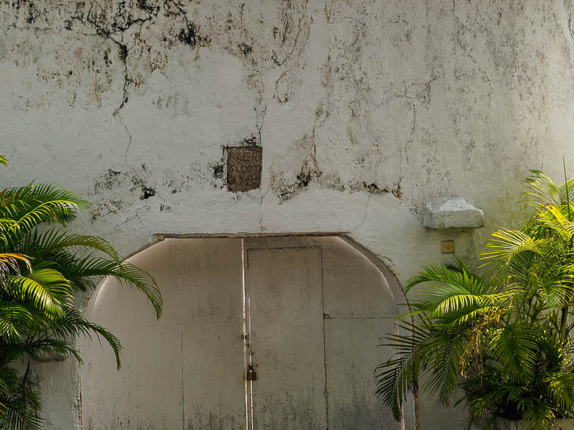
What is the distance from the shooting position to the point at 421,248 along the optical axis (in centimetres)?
664

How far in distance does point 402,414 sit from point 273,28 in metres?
3.43

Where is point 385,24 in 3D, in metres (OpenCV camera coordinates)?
(0.78, -1.51, 6.58)

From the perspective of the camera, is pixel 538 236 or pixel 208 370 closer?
pixel 538 236

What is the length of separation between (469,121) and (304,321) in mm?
2257

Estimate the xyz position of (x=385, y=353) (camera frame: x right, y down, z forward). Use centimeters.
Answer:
(87, 122, 729)

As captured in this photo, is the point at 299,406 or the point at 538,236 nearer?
the point at 538,236

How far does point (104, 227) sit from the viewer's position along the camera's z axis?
21.1 ft

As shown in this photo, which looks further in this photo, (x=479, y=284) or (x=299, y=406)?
(x=299, y=406)

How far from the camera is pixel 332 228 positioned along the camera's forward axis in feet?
21.5

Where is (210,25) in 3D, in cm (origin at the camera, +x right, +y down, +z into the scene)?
(-60, -149, 647)

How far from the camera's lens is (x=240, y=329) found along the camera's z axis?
735 cm

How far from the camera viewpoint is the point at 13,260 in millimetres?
5451

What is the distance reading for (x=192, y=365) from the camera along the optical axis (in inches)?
287

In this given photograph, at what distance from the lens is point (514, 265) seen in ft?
19.7

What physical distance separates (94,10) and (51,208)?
5.48 ft

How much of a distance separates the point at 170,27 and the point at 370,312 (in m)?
3.01

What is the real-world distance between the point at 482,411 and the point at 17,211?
3707 mm

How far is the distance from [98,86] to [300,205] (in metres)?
1.83

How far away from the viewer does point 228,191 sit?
648 cm

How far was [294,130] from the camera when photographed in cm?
652
